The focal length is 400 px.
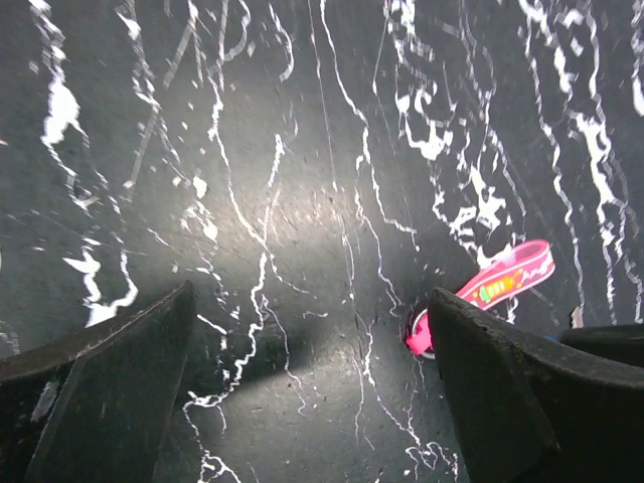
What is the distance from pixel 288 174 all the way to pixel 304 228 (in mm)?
29

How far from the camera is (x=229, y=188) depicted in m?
0.196

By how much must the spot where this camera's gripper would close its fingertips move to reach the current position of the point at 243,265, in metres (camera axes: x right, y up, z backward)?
(-0.034, 0.009, -0.046)

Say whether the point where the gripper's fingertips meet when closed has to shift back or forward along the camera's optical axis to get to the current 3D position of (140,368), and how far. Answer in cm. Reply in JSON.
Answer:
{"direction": "back", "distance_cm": 4.7}

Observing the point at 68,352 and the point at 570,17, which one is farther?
the point at 570,17

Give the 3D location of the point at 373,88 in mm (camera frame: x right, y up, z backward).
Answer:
(33, 88, -222)

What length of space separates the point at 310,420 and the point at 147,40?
0.669 feet

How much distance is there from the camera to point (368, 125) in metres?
0.220

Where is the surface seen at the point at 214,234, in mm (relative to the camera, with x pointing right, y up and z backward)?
(-49, 5, -192)

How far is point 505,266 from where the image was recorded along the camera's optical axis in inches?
9.09

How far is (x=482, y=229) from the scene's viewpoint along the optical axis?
0.237 meters

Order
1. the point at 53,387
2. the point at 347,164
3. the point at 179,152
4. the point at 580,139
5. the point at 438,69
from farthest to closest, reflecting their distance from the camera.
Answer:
the point at 580,139
the point at 438,69
the point at 347,164
the point at 179,152
the point at 53,387

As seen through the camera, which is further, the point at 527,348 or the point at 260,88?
the point at 260,88

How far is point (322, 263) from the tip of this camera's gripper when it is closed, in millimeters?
59

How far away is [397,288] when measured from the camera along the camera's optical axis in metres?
0.218

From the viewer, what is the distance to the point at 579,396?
0.063 m

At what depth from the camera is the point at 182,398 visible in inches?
7.22

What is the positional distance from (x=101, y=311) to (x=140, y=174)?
0.065 metres

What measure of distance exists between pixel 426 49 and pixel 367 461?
9.27 inches

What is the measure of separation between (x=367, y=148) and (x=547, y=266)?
12.5 centimetres

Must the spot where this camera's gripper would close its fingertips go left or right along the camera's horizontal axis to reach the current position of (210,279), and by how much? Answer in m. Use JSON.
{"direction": "left", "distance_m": 0.048}

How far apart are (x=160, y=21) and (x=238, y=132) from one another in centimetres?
6.5

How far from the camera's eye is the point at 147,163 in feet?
0.609

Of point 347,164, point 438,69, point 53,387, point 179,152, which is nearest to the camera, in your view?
point 53,387

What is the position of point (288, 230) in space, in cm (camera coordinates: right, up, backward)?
(-1.3, 0.7, -20.3)

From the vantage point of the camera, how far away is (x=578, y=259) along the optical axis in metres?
0.257

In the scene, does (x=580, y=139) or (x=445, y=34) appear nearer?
(x=445, y=34)
